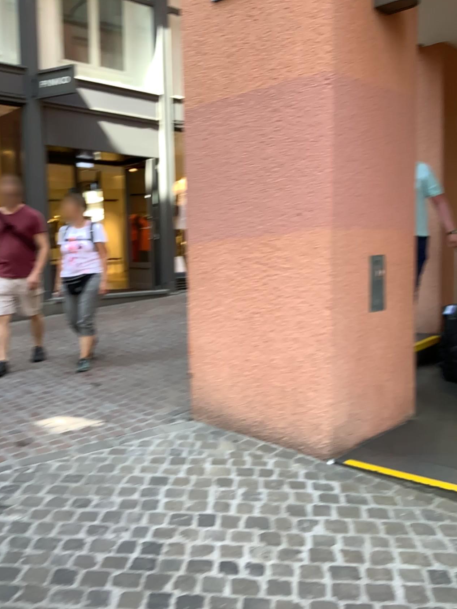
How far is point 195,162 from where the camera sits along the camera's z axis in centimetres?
327

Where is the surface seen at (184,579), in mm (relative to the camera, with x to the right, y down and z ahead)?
(-153, 960, 2038)

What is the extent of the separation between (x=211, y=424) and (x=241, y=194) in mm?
1337

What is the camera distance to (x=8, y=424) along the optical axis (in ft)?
11.8

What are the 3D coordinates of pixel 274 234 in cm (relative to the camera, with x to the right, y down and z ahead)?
(24, -36, 302)

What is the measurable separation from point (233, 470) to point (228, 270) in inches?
42.3

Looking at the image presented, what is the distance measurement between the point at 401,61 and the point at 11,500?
3.05 metres

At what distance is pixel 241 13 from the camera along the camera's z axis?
9.88 feet

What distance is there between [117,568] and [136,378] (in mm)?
2455

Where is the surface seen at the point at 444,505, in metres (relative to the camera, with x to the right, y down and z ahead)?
(0.92, 0.86, 2.49)

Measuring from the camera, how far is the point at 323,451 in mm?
3003

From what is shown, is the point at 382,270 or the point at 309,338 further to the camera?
the point at 382,270

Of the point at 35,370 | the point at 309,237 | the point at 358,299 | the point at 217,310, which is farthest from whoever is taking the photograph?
the point at 35,370

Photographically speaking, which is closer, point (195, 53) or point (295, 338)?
point (295, 338)

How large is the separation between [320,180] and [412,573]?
1.75m

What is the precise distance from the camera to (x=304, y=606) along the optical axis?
189 centimetres

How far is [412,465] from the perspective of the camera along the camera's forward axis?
283 centimetres

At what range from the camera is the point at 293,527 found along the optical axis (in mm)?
2338

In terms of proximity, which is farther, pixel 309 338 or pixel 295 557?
pixel 309 338

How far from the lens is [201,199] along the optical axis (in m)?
3.28

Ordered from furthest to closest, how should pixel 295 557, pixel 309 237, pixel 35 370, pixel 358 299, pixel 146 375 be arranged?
1. pixel 35 370
2. pixel 146 375
3. pixel 358 299
4. pixel 309 237
5. pixel 295 557

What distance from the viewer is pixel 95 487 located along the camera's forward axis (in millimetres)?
2694

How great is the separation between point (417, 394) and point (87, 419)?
2172mm
